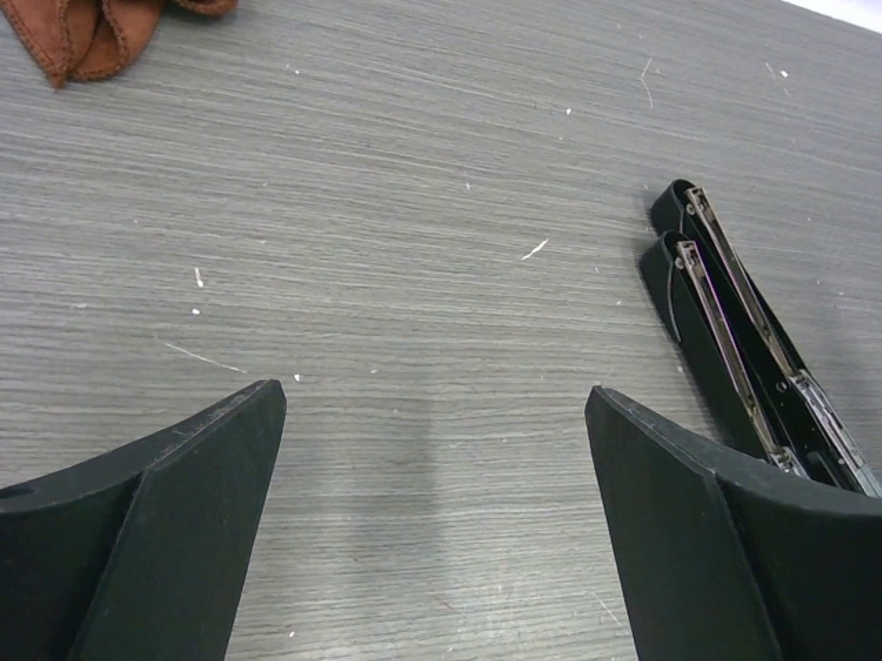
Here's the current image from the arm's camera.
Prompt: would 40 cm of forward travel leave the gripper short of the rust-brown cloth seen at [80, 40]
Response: no

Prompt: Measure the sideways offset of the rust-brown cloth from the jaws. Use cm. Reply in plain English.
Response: Maybe 17.6 cm left.

